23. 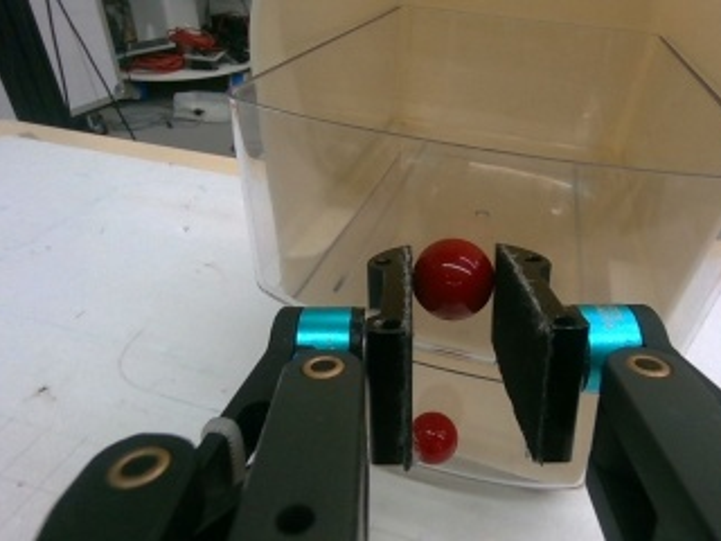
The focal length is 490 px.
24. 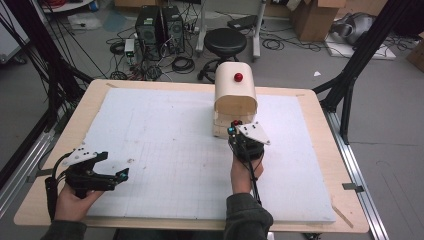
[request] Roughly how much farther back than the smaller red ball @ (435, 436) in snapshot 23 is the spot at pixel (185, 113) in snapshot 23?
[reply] 222.5 cm.
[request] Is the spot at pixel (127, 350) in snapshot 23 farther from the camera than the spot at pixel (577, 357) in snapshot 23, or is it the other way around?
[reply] The spot at pixel (127, 350) in snapshot 23.
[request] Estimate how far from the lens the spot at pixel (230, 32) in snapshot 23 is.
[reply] 292.4 cm.
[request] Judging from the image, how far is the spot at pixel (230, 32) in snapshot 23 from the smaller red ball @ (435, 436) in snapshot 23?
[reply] 321.3 cm.
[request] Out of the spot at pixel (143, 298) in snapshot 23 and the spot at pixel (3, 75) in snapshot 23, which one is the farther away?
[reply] The spot at pixel (3, 75) in snapshot 23.
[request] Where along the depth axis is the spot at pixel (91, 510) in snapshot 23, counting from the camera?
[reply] 5.0 cm.
